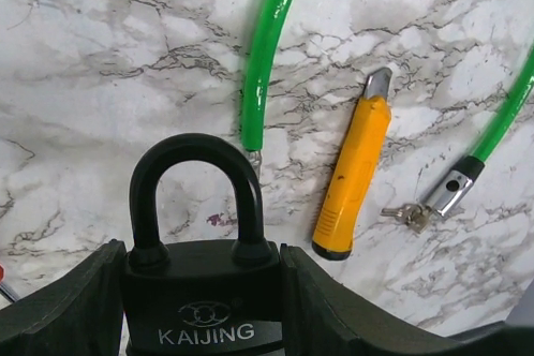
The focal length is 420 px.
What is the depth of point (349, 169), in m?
0.289
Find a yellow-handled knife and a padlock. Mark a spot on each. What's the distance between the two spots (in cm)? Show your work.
Yellow-handled knife: at (359, 158), depth ≈ 28.5 cm
Padlock: at (202, 300), depth ≈ 13.1 cm
Offset across the image ≈ 11.6 cm
Depth offset = 28.5 - 13.1 = 15.4 cm
Total distance = √(offset across the image² + depth offset²) = √(11.6² + 15.4²) = 19.3 cm
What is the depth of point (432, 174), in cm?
36.7
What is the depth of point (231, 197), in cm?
27.5
